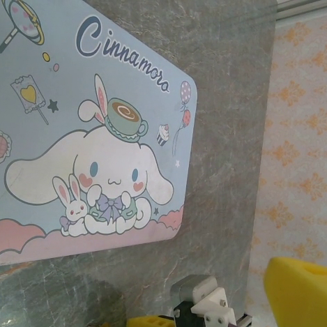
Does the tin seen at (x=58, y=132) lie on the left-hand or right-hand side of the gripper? left
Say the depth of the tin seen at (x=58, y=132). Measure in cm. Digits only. 13.1
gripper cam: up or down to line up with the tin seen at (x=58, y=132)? up
